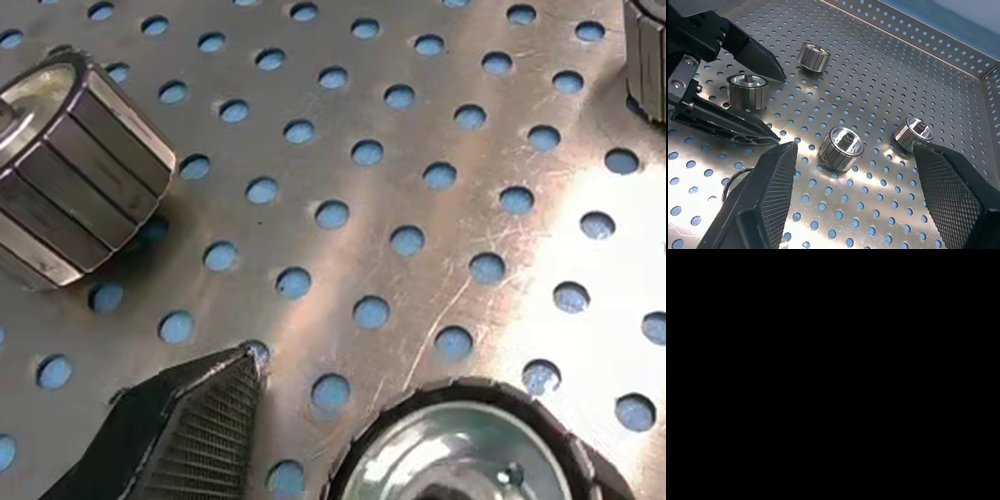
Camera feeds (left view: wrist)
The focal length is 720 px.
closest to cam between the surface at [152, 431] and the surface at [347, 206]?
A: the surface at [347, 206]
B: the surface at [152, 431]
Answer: B
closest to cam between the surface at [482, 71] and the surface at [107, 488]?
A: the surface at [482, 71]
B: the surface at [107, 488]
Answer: B
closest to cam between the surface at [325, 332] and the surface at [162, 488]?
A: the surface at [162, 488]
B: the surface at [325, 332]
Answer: A
